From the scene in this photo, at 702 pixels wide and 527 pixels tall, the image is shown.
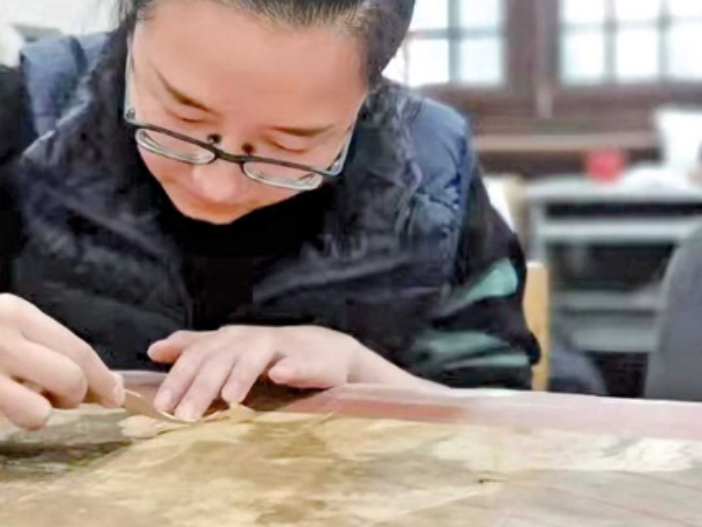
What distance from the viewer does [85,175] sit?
1108 millimetres

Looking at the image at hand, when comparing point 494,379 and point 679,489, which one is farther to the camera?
point 494,379

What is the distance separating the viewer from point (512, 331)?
1144 mm

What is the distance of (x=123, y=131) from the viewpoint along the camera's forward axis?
1070 mm

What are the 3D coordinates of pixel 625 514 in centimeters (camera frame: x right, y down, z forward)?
(12, 11, 57)

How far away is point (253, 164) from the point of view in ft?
2.91

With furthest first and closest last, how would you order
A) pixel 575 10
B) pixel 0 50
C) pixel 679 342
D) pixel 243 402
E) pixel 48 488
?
pixel 575 10
pixel 0 50
pixel 679 342
pixel 243 402
pixel 48 488

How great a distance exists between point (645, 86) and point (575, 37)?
26 centimetres

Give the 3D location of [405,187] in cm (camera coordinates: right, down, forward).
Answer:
(5, -7, 114)

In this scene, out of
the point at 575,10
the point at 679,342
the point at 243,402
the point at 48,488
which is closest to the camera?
the point at 48,488

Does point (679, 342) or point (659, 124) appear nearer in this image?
point (679, 342)

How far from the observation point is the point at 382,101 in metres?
1.10

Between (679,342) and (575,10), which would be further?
(575,10)

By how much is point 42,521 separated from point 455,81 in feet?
12.1

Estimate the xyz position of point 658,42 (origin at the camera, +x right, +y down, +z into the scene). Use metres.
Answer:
(0.91, -0.66, 3.92)

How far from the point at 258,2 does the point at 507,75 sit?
330 cm

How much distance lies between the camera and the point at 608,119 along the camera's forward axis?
156 inches

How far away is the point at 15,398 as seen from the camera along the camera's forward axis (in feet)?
2.21

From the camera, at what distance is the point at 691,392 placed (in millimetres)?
1309

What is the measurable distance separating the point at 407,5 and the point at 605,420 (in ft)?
1.19

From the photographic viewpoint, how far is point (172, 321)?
1.12 meters

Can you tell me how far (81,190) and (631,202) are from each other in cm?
244

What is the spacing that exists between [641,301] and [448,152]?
2.43 meters
